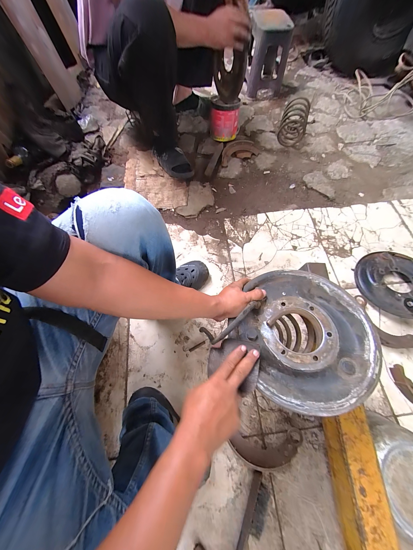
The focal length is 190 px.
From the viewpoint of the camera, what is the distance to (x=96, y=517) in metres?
0.218

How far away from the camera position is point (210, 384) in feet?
0.983

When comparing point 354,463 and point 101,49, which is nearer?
point 354,463

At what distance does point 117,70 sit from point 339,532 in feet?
4.650

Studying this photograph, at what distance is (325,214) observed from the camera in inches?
33.39

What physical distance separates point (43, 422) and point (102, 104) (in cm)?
158.7

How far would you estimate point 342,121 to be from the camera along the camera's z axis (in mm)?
1083

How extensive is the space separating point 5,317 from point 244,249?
714 millimetres

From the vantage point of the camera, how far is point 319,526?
47.2 centimetres

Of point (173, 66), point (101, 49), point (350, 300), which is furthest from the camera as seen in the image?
point (101, 49)

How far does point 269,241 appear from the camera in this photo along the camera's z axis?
796 millimetres

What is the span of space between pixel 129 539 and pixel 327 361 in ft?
1.132

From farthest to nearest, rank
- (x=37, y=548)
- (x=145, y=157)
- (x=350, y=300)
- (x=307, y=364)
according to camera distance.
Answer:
(x=145, y=157)
(x=350, y=300)
(x=307, y=364)
(x=37, y=548)

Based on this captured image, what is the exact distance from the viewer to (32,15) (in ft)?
2.603

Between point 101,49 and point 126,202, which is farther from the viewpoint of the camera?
point 101,49

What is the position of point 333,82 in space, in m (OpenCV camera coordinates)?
(0.819, -1.236, 1.191)

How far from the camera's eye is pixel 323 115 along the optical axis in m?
1.123

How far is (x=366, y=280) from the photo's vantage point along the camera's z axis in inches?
27.11

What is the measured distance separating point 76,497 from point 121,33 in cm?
96.9

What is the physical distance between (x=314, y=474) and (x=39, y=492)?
63.7 cm

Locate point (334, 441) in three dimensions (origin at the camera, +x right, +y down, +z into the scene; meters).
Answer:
(0.292, 0.381, 0.423)

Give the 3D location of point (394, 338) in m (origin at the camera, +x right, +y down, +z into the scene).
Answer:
(0.620, 0.210, 0.609)
